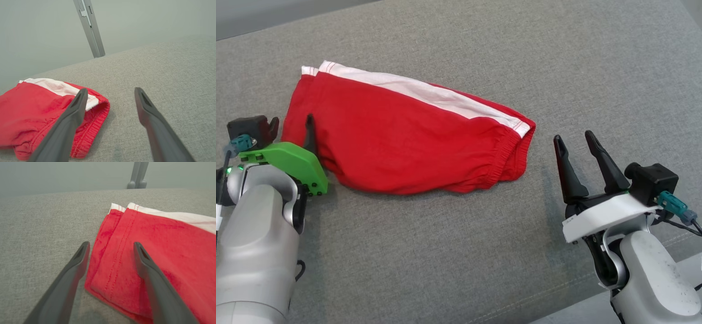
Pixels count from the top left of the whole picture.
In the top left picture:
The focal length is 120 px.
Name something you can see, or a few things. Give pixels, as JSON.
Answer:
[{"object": "garment", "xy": [13, 116]}]

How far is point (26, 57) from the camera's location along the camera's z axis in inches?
26.55

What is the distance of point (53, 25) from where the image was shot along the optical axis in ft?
1.95

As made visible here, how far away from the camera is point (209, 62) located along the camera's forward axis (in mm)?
245

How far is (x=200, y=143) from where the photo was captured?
0.453ft

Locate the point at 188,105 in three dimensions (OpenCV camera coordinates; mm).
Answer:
(122, 38, 178)

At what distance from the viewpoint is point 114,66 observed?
0.32 m

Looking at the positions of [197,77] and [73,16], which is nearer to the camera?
[197,77]

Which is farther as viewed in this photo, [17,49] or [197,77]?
[17,49]

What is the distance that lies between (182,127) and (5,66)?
2.987ft

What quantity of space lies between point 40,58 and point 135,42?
0.56m

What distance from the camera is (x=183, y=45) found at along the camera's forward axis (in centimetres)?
33.1

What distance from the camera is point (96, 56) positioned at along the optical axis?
0.71 m

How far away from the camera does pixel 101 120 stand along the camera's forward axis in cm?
17.0

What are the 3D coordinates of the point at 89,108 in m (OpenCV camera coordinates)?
(-0.026, 0.037, 0.161)

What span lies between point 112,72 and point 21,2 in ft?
1.91

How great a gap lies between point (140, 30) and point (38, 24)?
20.82 inches

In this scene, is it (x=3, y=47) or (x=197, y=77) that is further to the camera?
(x=3, y=47)
